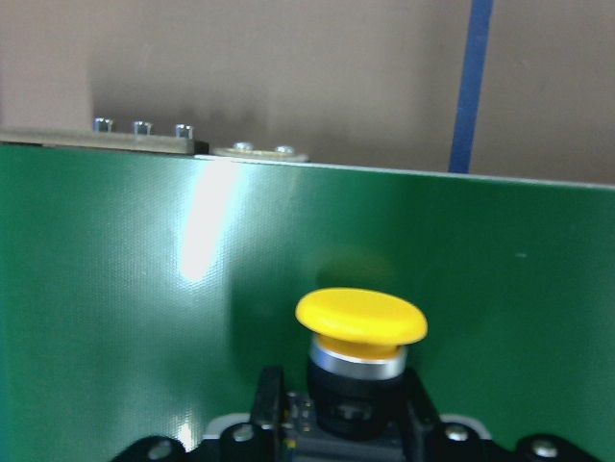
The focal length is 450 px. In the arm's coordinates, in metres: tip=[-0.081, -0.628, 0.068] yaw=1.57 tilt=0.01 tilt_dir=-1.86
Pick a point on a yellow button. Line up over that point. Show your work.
Yellow button: pixel (361, 317)
Where the gripper would land: (344, 392)
Error right in the image ≈ 0.005 m
Error up in the image ≈ 0.033 m
Image right, in the arm's axes = (cos(yaw), sin(yaw)) = (cos(1.57), sin(1.57)) = (0.001, 1.000)
Image up, in the arm's axes = (-sin(yaw), cos(yaw)) = (-1.000, 0.001)
Move = error right · image right + error up · image up = 0.005 · (0.001, 1.000) + 0.033 · (-1.000, 0.001) = (-0.033, 0.005) m
Target = tip + move = (-0.081, -0.628) + (-0.033, 0.005) = (-0.114, -0.623) m
Length of the move = √((-0.033)² + 0.005²) = 0.033 m
Lined up already (within 0.02 m)? 0.033 ≥ 0.02, so no
